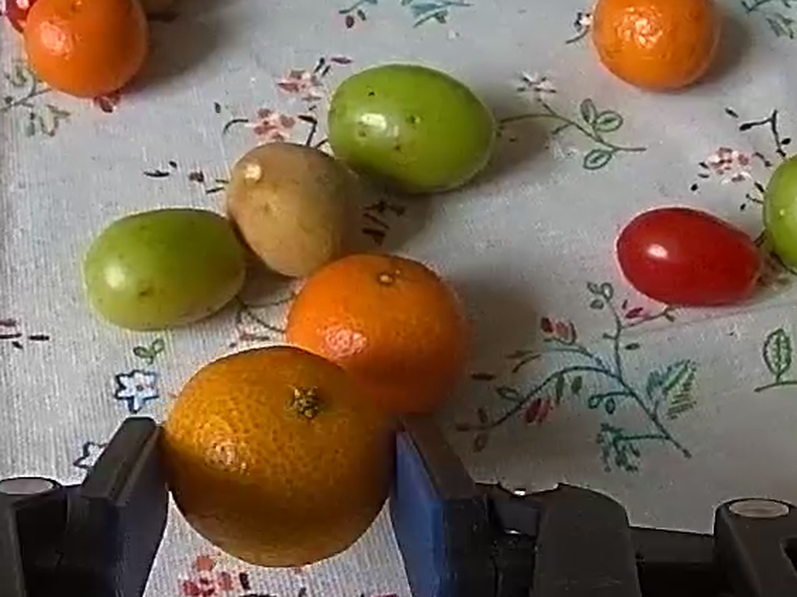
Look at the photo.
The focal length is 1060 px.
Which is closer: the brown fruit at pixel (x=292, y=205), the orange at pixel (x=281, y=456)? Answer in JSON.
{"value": "orange"}

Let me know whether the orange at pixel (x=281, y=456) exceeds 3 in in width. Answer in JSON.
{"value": false}

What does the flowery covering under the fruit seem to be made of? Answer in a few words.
Woven fabric

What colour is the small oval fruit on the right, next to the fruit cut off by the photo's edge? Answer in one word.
Red

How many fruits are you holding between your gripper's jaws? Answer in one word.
One

